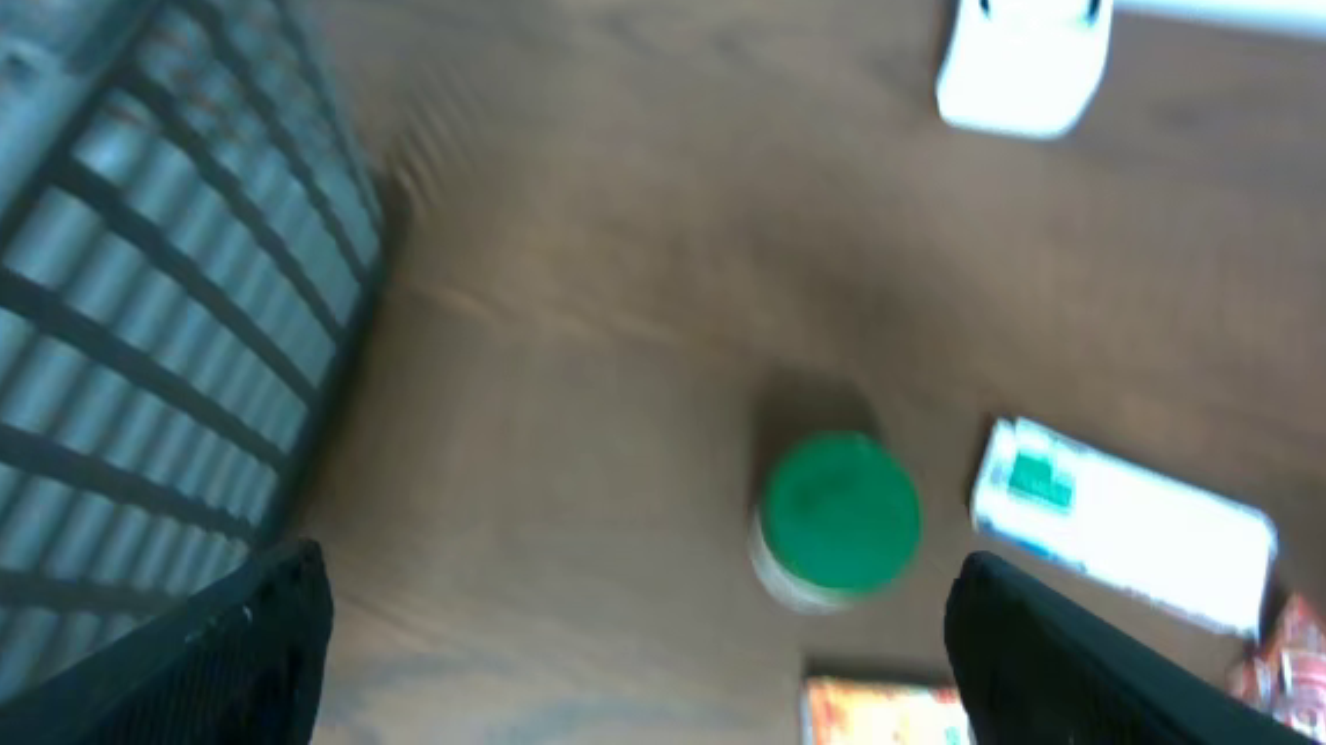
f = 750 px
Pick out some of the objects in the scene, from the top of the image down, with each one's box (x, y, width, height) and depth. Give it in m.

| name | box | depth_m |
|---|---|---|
| white plastic object | [972, 419, 305, 220] | 0.360 |
| green-capped bottle | [750, 433, 171, 180] | 0.316 |

